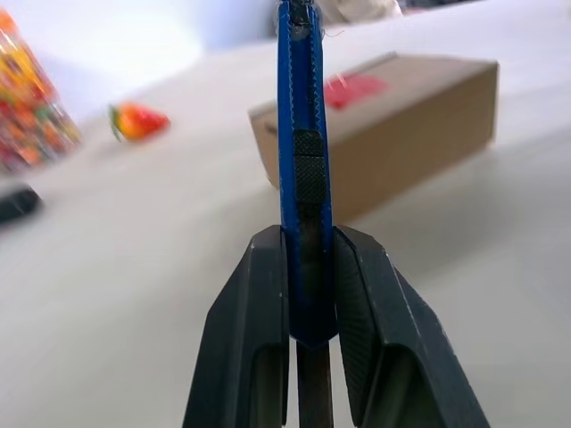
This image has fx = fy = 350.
point [407, 110] range from camera: 194 mm
point [30, 108] range from camera: 481 mm
the slim blue cutter @ [302, 134] range from camera: 97 mm
